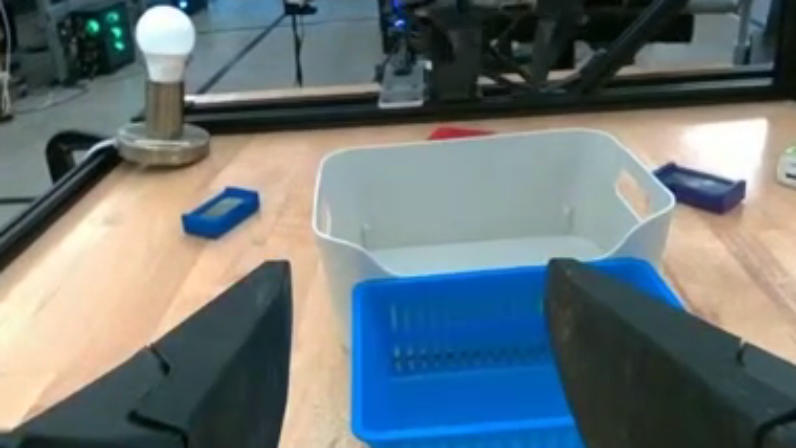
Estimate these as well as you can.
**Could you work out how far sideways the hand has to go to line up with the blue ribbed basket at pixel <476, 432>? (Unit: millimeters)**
It's 35 mm right.

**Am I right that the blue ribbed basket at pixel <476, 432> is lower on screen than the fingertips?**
Yes.

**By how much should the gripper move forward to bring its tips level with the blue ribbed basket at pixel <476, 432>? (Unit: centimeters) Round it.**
10 cm ahead.

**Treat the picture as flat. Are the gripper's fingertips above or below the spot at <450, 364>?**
In the picture, the gripper's fingertips are above the spot at <450, 364>.

